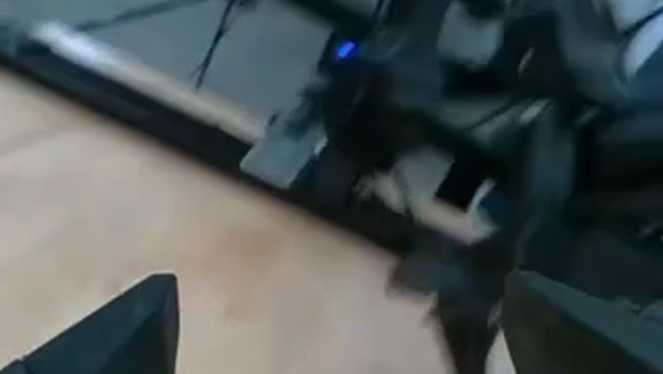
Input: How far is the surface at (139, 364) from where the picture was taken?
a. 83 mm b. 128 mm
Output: a.
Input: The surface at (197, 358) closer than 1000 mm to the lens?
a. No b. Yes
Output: b.
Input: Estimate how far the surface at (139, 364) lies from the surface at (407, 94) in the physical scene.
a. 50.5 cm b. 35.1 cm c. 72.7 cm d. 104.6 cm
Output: a.
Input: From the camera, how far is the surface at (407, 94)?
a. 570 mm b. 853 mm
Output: a.
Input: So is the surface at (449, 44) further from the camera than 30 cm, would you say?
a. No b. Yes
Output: b.
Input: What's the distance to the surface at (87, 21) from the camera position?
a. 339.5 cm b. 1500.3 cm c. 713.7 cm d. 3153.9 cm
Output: a.
